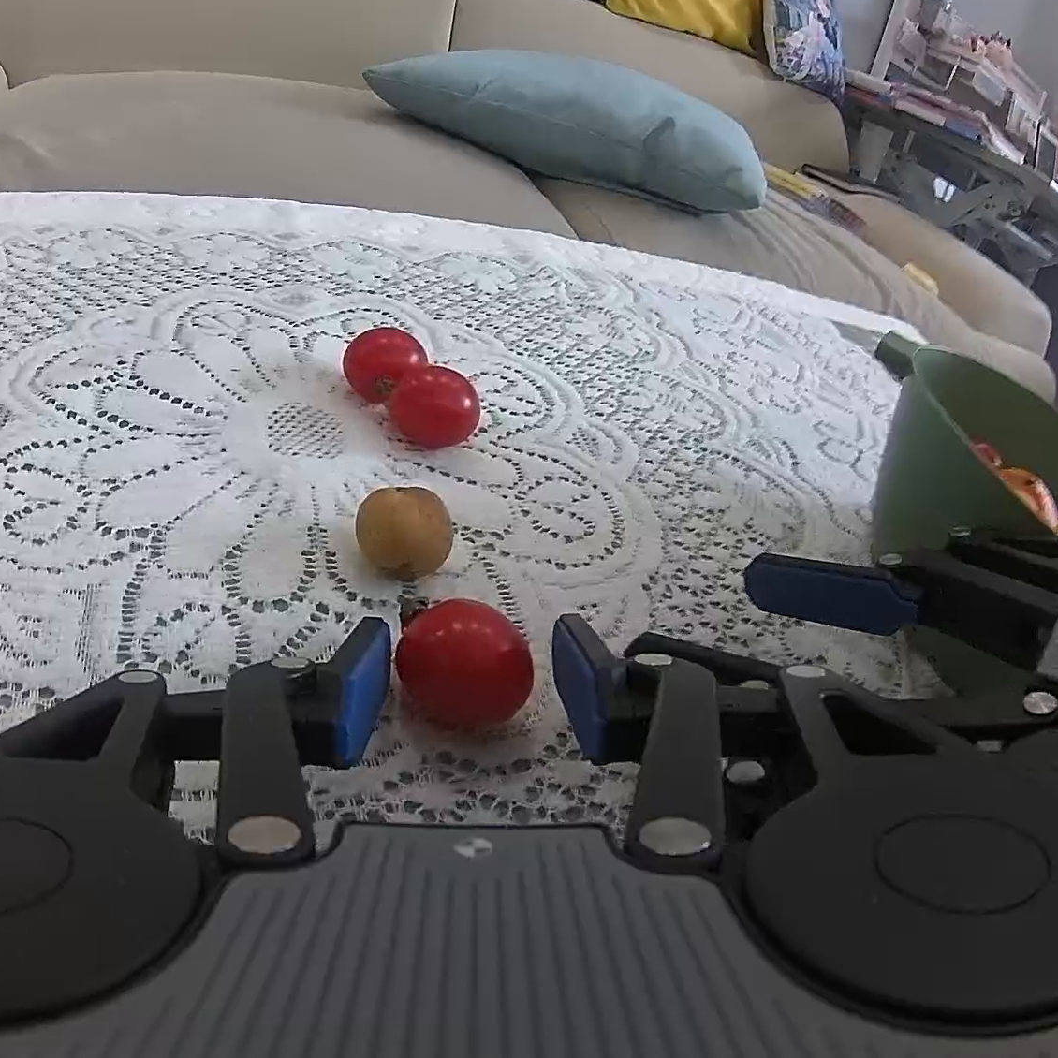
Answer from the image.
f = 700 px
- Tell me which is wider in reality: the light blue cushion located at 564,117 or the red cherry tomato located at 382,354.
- the light blue cushion
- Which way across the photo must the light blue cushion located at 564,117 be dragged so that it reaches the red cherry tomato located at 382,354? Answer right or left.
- left
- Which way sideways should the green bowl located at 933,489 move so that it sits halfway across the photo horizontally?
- left
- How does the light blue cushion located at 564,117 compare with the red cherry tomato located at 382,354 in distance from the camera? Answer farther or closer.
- farther
